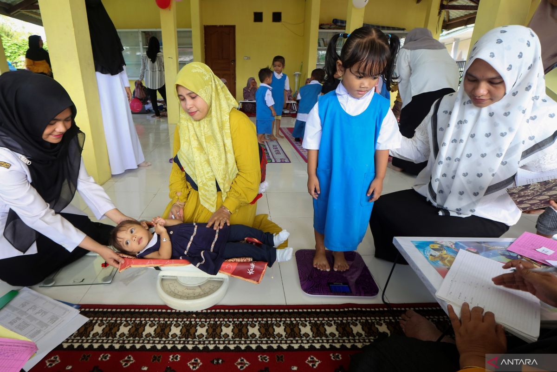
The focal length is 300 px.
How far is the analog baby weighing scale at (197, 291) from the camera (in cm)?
145.1
